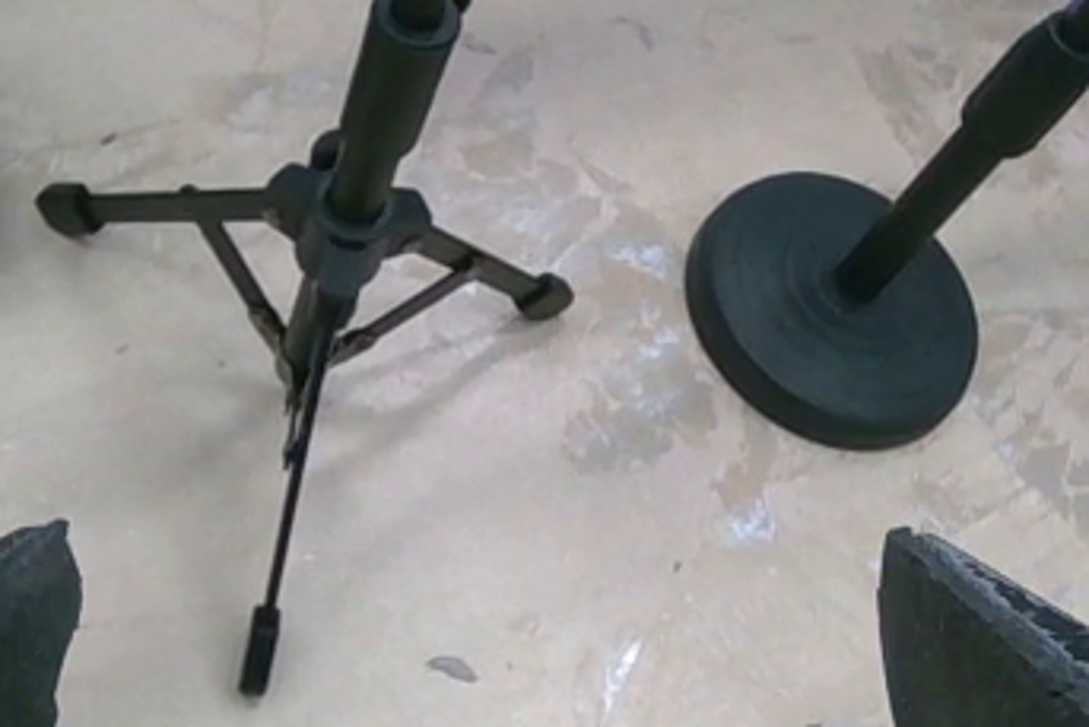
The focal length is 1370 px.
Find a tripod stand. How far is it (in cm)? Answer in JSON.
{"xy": [338, 207], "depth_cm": 33.1}
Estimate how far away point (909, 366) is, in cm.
47.5
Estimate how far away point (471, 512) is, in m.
0.412
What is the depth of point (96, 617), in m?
0.364
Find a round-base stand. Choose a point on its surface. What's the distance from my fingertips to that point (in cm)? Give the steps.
Where the fingertips would meet: at (477, 554), depth ~ 14.8 cm
Round-base stand: at (852, 366), depth ~ 46.7 cm
Forward = object depth - fingertip depth = 46.7 - 14.8 = 31.9 cm
Right of the fingertips ~ 11.1 cm
Down from the fingertips ~ -1.2 cm
Distance = sqrt(forward**2 + right**2 + down**2) = sqrt(31.9**2 + 11.1**2 + (-1.2)**2) = 33.8 cm
